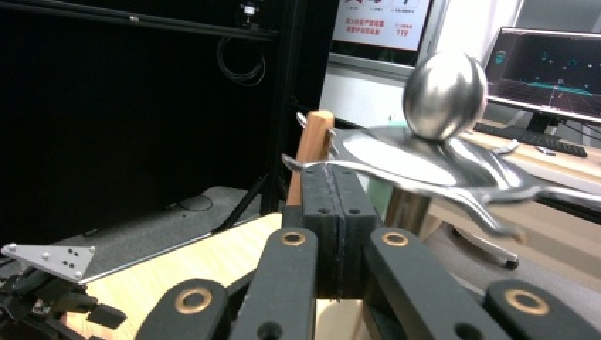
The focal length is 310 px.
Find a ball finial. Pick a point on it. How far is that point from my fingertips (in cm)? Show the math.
Where the fingertips would meet: pixel (324, 187), depth ≈ 11.2 cm
Ball finial: pixel (445, 85), depth ≈ 11.7 cm
Ahead = object depth - fingertip depth = 11.7 - 11.2 = 0.5 cm
Right of the fingertips ≈ 4.7 cm
Down from the fingertips ≈ -3.9 cm
Straight-line distance = √(ahead² + right² + down²) = √(0.5² + 4.7² + (-3.9)²) = 6.1 cm
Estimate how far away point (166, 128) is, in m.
1.45
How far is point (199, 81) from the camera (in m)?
1.46
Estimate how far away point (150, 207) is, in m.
1.57
